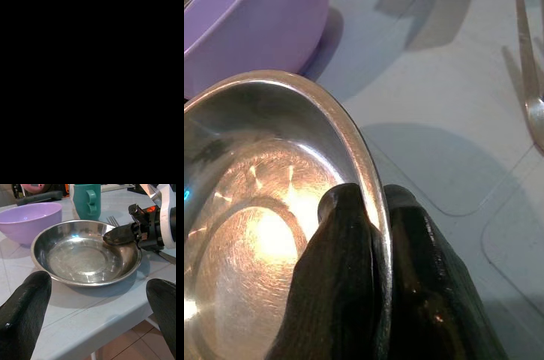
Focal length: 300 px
please estimate depth for the steel plate @ (248, 233)
I need it in mm. -> about 141 mm
Tell me the distance between the camera and the spot at (471, 284). I need it in mm. -> about 67 mm
How far is the steel plate @ (248, 233) from the spot at (184, 323) (mm)? -> about 54 mm
